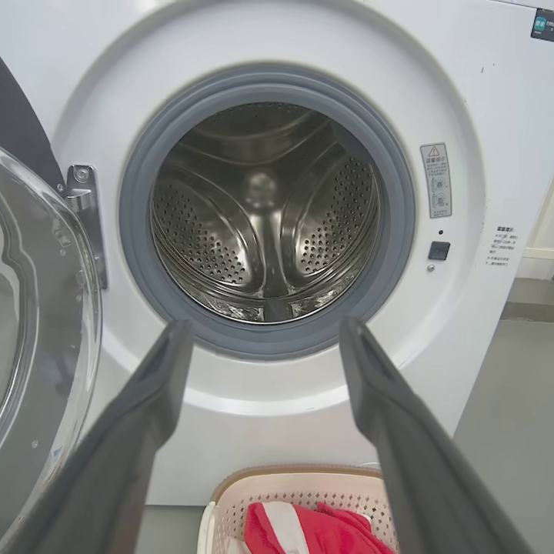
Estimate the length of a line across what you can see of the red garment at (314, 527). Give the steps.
Actual size ≈ 18.1 cm
Edges: (245, 527), (370, 527)
Size in the image = 370 - 245 = 125 px
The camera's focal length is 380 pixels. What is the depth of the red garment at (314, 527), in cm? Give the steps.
Depth = focal length · actual size / size in the image = 380 · 18.1 / 125 = 55.0 cm
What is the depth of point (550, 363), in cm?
121.7
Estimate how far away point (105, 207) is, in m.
0.411
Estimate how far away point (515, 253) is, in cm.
40.3
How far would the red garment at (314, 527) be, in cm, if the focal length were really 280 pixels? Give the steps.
Depth = focal length · actual size / size in the image = 280 · 18.1 / 125 = 40.5 cm
